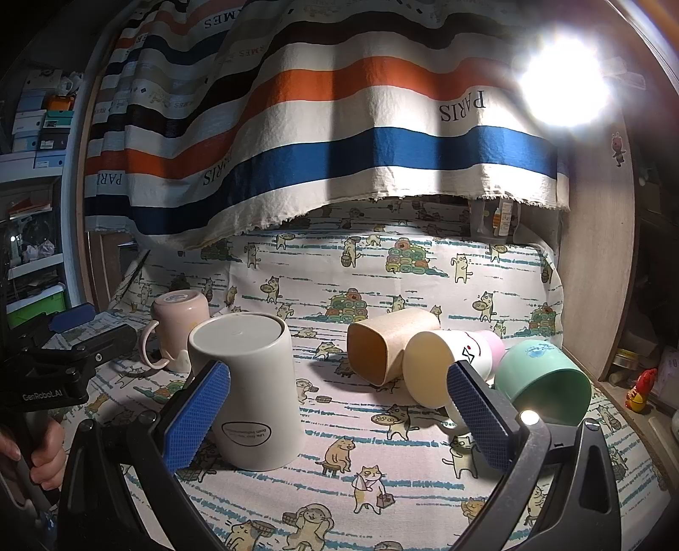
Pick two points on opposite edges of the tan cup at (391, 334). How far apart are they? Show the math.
Actual span ≈ 6.8 cm
Edges: (386, 314), (402, 371)
Apparent span = √((402 − 386)² + (371 − 314)²) = 59 px
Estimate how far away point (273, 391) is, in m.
0.155
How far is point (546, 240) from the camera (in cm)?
39.4
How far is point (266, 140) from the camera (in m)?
0.340
